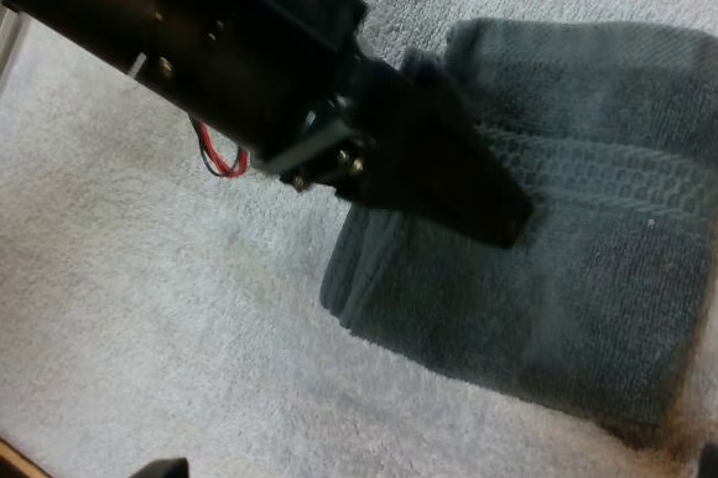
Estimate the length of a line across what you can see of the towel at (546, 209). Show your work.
True size ~ 16.0 cm
Endpoints: (482, 384), (615, 24)
Size in pixels = sqrt((615 - 482)**2 + (384 - 24)**2) = 384 px
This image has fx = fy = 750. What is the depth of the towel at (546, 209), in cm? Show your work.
Distance from the camera = focal length * true size / size in pixels = 750 * 16.0 / 384 = 31.2 cm
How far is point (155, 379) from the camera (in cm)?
41.2
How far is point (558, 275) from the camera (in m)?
0.299
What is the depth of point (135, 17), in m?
0.221
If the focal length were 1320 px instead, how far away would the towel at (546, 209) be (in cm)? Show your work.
Distance from the camera = focal length * true size / size in pixels = 1320 * 16.0 / 384 = 55.0 cm
